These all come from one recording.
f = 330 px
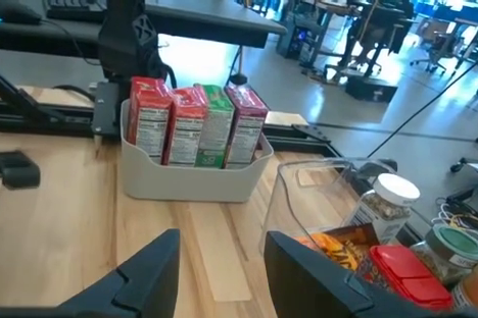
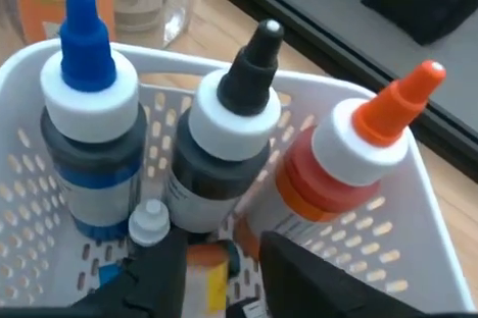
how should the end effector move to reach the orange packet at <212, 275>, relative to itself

0.4 centimeters left, then 4.4 centimeters down, then 4.2 centimeters forward

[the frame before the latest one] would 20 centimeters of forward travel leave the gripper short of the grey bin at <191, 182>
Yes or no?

Yes

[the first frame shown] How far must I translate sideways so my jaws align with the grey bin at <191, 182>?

2.0 centimeters left

